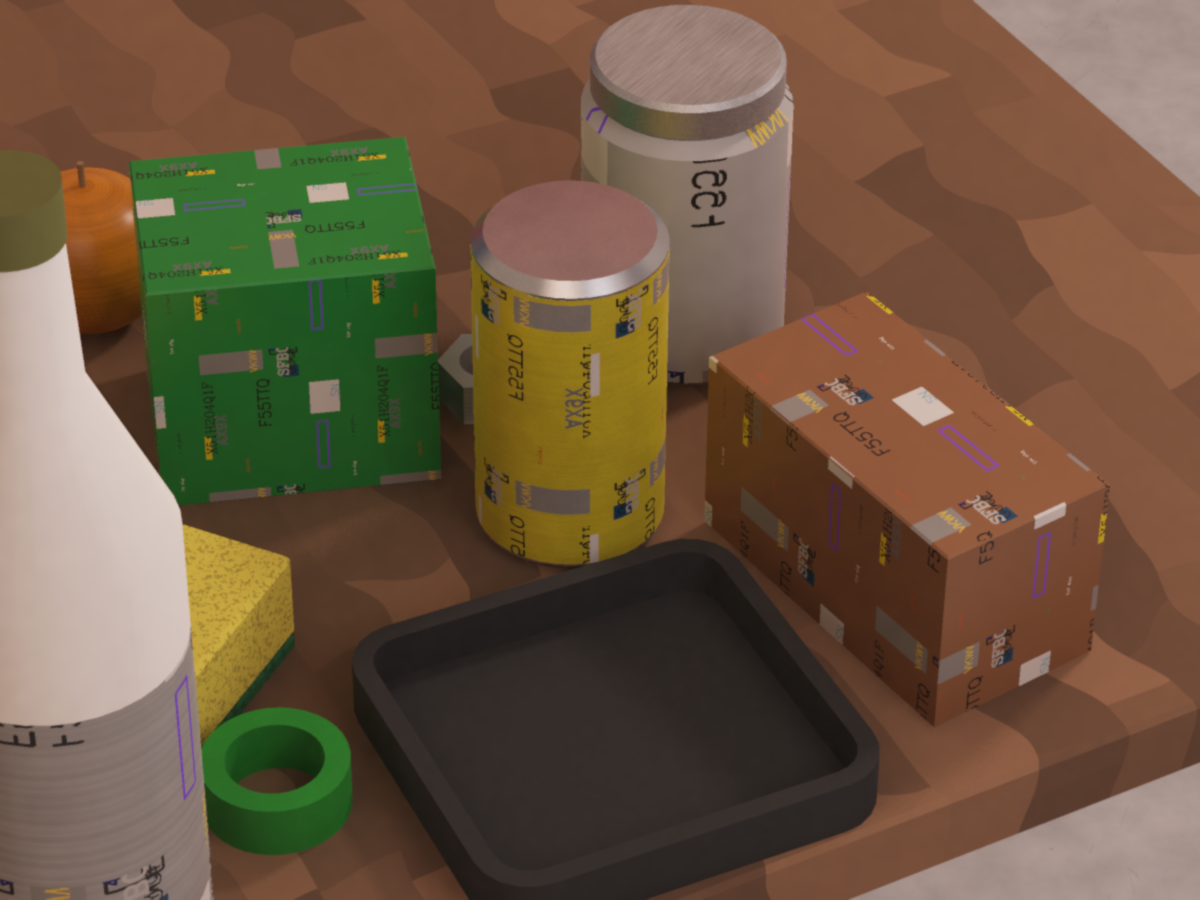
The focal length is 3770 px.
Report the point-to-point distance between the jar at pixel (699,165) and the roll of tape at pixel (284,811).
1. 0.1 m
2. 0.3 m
2.
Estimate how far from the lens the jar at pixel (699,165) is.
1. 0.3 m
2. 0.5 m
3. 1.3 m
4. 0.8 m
3.
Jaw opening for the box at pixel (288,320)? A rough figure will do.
0.1 m
